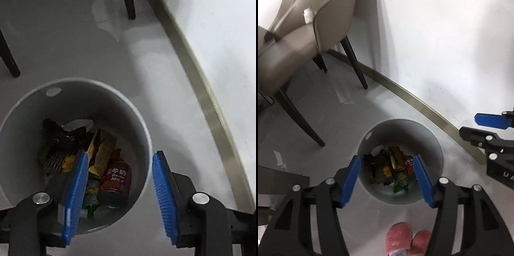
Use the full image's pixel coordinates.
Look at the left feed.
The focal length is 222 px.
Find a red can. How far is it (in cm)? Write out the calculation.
Location: (116, 180)
Edges: (103, 175), (131, 182)
Span in pixels = sqrt((131 - 103)^2 + (182 - 175)^2) = 29 px
True span ≈ 6.4 cm
Distance from the camera = focal length * true span / span in pixels = 222 * 6.4 / 29 = 49.0 cm
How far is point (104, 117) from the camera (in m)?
0.467
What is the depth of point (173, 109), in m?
0.597
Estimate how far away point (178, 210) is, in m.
0.072
